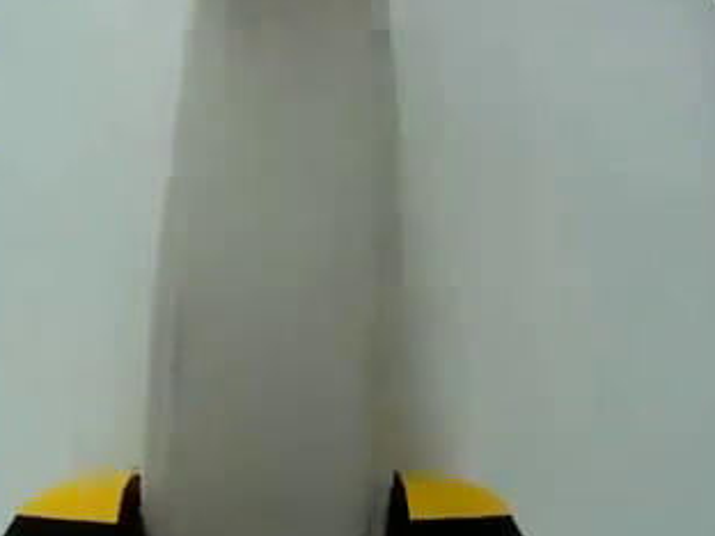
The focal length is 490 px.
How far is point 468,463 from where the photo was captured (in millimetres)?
131

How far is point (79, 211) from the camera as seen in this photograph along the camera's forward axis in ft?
0.408

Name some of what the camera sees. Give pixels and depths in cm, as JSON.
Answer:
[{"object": "white table", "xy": [594, 273], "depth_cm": 15.1}, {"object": "long pale grey cutlery case", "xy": [276, 273], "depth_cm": 9.9}]

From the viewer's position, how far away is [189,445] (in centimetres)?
9.0

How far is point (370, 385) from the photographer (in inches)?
3.97

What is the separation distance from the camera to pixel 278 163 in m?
0.103

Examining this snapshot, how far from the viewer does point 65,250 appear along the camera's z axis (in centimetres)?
12.2

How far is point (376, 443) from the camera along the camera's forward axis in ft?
0.331

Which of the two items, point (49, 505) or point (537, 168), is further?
point (537, 168)

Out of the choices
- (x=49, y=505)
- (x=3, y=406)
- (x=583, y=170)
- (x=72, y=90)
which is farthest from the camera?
(x=583, y=170)

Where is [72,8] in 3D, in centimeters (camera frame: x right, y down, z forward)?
(-10.1, -9.7, 13.6)

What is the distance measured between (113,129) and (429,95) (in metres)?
0.102

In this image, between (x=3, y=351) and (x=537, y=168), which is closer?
(x=3, y=351)

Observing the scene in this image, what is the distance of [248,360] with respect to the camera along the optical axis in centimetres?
9.5

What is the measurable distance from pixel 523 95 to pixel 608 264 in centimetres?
6.6

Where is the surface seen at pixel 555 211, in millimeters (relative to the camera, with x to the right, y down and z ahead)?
(67, -18, 152)

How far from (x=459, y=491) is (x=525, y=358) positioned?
0.054 metres

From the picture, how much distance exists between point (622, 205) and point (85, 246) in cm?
18.0
